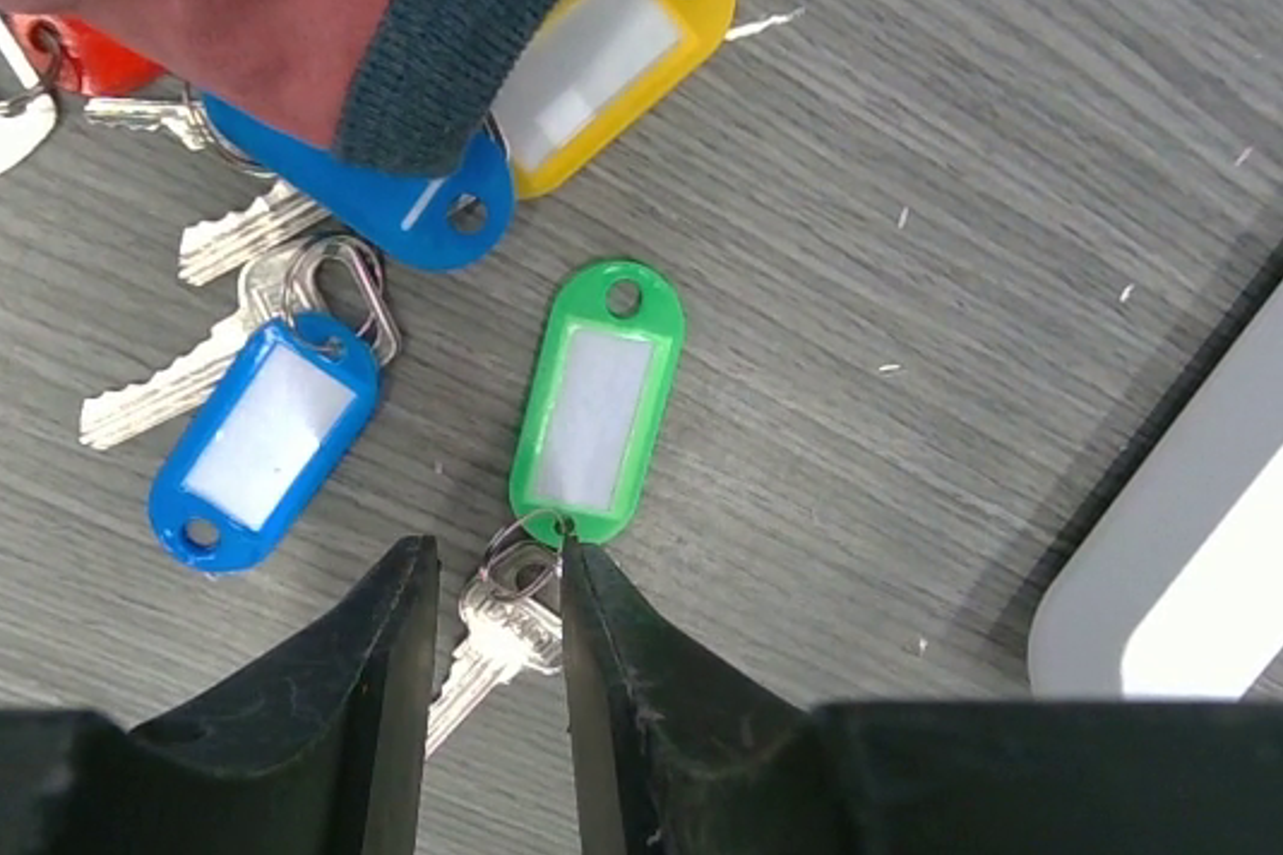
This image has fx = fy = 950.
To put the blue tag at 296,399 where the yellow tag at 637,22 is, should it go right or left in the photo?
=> right
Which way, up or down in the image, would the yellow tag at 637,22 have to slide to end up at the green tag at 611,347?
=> down
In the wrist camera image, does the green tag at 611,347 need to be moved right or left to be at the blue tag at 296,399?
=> left
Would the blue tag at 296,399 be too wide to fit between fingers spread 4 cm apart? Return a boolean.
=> false
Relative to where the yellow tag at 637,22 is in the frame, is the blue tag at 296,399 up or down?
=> down
